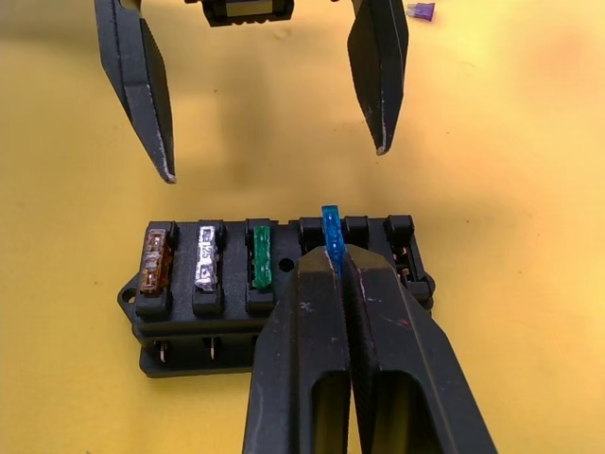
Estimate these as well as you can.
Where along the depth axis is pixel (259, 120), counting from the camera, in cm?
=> 19.0 centimetres
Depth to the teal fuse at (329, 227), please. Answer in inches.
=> 4.6 inches
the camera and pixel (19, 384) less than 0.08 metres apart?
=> No
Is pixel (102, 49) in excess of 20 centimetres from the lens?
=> No
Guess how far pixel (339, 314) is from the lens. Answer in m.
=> 0.065 metres
